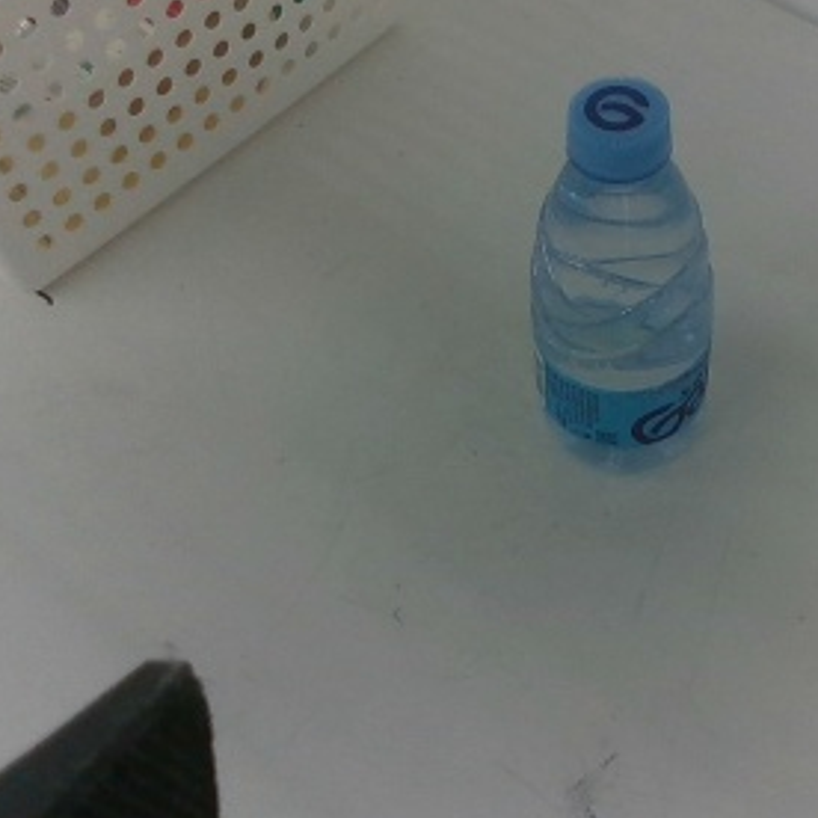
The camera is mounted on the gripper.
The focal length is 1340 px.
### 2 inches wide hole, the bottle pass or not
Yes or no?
no

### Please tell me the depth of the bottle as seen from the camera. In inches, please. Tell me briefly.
Roughly 17.3 inches from the viewpoint.

